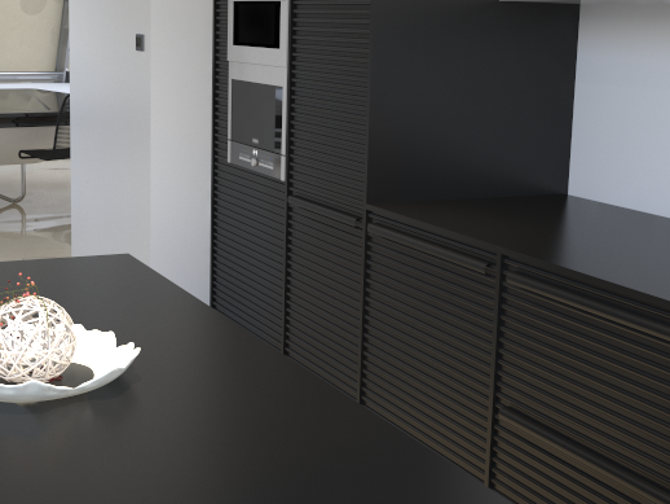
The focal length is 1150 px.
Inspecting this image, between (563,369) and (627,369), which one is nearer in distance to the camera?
(627,369)

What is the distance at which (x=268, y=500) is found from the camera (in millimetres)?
1400

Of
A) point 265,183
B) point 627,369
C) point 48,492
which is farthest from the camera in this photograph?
point 265,183

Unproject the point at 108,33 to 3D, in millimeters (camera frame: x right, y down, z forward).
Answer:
(-1063, -1024, 5351)

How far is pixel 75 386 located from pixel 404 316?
6.10ft

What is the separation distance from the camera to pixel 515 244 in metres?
3.10

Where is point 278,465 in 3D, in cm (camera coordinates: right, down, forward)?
(-7, 28, 151)

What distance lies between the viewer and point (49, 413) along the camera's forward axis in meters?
1.68

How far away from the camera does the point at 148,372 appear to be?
189cm

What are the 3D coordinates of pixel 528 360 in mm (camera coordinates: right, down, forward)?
(504, 283, 2996)

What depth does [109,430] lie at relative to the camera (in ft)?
5.31

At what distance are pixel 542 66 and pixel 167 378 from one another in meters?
2.45

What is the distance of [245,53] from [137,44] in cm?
61

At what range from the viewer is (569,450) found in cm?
283

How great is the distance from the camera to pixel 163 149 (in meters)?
4.86

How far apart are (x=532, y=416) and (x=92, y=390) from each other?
1523 mm

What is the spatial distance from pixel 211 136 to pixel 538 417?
2426 millimetres

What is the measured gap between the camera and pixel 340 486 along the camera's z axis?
145cm

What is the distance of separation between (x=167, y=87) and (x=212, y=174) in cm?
42

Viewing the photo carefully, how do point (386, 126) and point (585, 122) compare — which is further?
point (585, 122)

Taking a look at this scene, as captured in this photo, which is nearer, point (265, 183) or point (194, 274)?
point (265, 183)

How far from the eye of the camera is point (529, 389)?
9.83 feet

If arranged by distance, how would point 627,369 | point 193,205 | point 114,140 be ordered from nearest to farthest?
point 627,369, point 193,205, point 114,140
